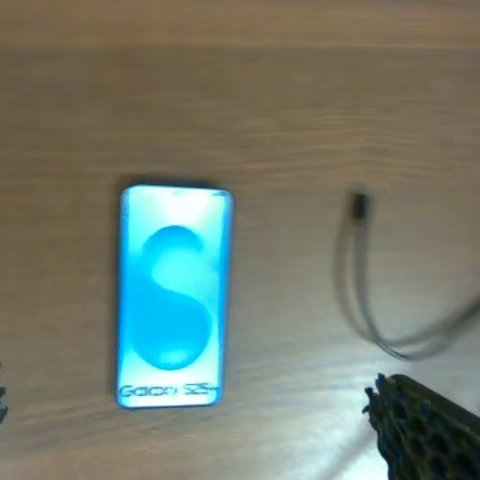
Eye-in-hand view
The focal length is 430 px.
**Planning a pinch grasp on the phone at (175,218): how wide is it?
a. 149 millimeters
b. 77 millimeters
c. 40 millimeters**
b

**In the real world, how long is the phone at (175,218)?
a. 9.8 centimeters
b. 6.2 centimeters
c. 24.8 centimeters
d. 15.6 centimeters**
d

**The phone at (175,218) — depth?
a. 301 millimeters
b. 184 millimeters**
a

